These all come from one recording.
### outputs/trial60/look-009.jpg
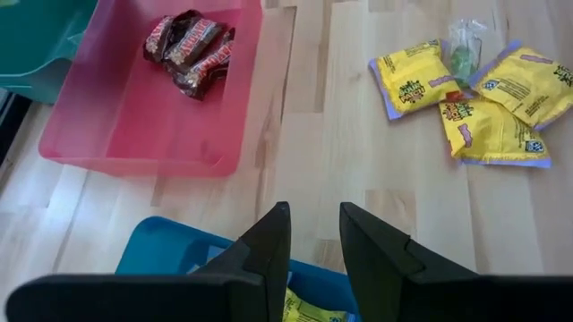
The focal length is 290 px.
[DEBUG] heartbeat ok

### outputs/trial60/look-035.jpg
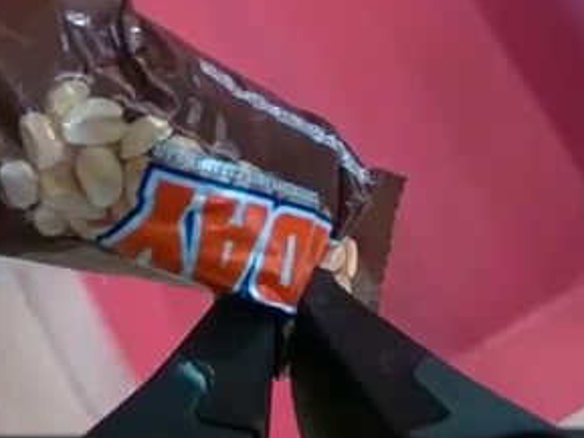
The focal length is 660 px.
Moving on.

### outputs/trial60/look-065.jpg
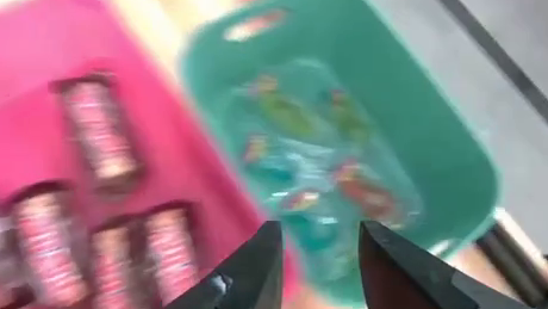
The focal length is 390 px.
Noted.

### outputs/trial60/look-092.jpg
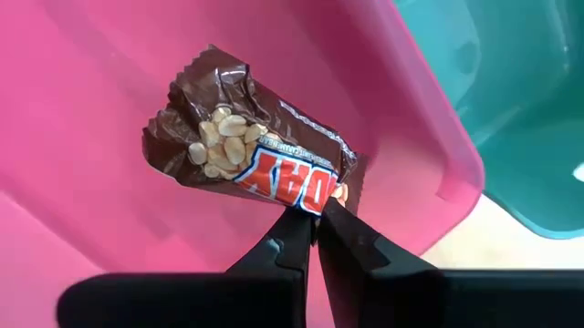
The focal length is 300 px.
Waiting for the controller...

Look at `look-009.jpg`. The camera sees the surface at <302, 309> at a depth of 0.220 metres.
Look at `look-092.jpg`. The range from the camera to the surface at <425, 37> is 0.169 metres.
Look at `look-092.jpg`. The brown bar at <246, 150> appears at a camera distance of 0.080 metres.
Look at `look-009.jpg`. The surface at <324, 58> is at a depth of 0.326 metres.
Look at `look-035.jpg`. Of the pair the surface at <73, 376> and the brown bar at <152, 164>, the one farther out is the surface at <73, 376>.
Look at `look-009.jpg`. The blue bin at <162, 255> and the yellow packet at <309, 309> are 0.132 metres apart.
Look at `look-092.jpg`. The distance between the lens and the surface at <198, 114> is 0.075 metres.
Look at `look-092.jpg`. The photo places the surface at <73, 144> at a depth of 0.149 metres.
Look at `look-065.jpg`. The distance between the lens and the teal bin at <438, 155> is 0.276 metres.
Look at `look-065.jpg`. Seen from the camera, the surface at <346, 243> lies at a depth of 0.285 metres.
